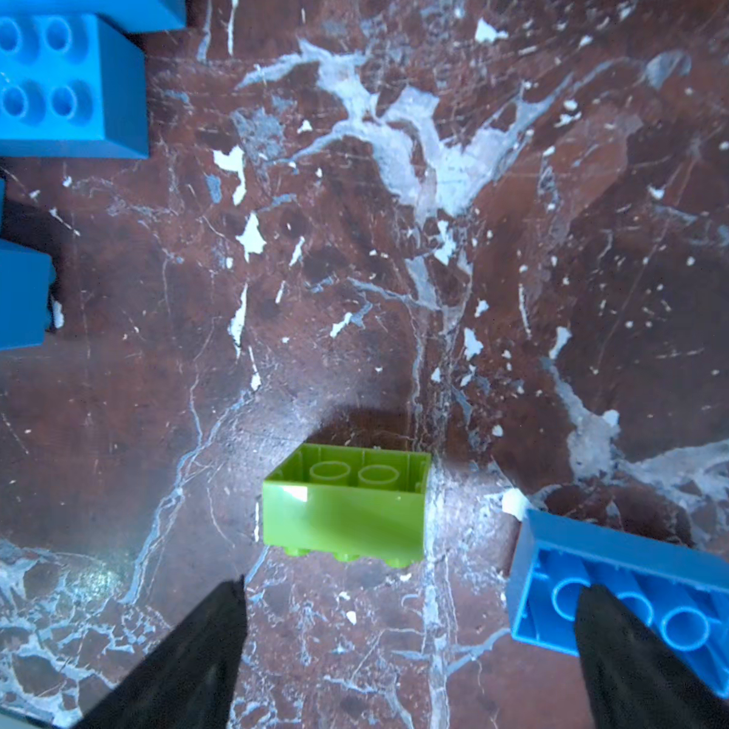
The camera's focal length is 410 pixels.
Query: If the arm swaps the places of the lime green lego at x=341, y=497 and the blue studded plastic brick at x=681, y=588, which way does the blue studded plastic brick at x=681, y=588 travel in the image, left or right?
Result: left
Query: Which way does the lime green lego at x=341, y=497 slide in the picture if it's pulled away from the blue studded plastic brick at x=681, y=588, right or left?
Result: left
